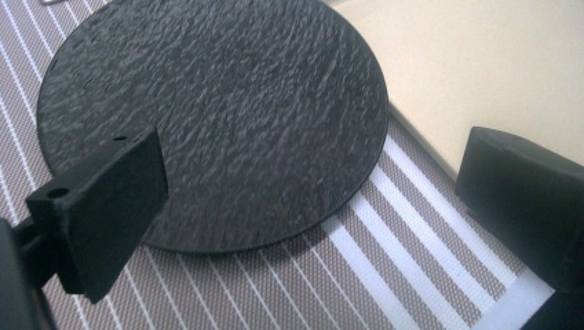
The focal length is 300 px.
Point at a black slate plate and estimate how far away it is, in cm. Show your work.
Position in the image: (214, 116)
Endpoints: (37, 126), (387, 126)
Size in the image = 387 - 37 = 350 px
Physical size ≈ 20.4 cm
Distance = focal length · physical size / size in the image = 300 · 20.4 / 350 = 17.5 cm
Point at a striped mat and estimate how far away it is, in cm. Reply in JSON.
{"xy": [386, 275], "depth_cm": 16.9}
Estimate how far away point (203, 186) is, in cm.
16.7
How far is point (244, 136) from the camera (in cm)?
18.6
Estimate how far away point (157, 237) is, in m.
0.146
